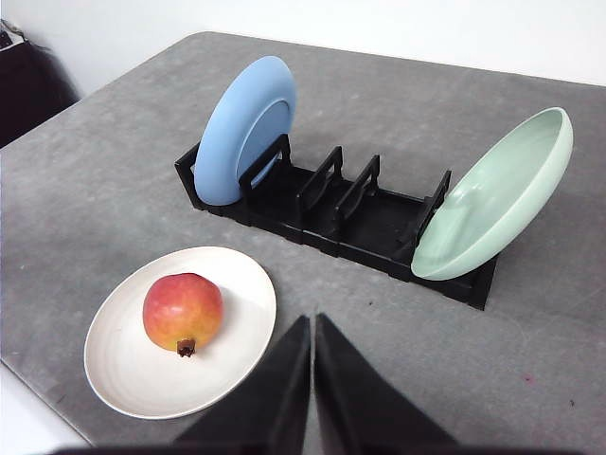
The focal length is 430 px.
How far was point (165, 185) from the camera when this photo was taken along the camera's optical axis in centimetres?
65.8

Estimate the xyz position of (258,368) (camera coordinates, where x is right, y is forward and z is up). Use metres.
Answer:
(-0.010, 0.080, -0.026)

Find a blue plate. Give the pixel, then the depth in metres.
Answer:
(243, 128), 0.466 metres

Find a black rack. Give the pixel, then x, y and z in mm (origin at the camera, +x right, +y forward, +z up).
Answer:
[340,218], at (33, 480, 9)

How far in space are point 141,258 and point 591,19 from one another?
0.721 metres

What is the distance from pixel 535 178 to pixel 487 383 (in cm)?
18.8

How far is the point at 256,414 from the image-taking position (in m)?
0.064

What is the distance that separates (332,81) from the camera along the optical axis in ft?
2.647

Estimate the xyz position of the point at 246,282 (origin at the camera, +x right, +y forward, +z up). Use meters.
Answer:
(-0.074, 0.489, -0.064)

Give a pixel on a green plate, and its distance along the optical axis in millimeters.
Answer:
(497, 194), 458 millimeters

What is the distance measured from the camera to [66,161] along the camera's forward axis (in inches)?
29.13

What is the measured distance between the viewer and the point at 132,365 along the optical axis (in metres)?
0.439

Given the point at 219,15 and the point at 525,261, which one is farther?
the point at 219,15

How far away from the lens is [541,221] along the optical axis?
0.506m

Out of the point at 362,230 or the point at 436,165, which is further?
the point at 436,165

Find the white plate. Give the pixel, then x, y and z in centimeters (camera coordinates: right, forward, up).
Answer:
[128,371], at (-18.4, 43.4, -14.6)

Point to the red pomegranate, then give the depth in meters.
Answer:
(182,311), 0.408 meters

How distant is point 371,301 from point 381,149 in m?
0.273

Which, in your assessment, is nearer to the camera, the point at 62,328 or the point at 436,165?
the point at 62,328

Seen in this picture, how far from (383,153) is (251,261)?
272 millimetres

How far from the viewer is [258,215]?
545 millimetres

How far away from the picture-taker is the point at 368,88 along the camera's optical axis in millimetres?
772
